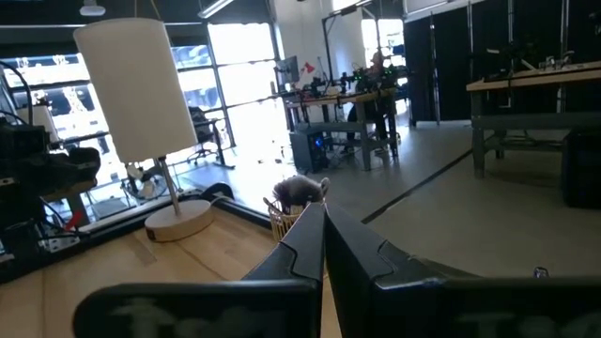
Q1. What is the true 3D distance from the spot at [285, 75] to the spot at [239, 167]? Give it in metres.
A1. ~1.483 metres

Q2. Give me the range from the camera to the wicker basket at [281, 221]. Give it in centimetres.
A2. ~39.7 centimetres

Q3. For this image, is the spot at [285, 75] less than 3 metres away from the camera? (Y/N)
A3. N

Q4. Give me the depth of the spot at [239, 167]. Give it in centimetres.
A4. ~452.5 centimetres

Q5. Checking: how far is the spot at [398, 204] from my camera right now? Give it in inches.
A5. ~98.6 inches

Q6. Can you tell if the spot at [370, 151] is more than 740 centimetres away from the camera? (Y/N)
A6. N

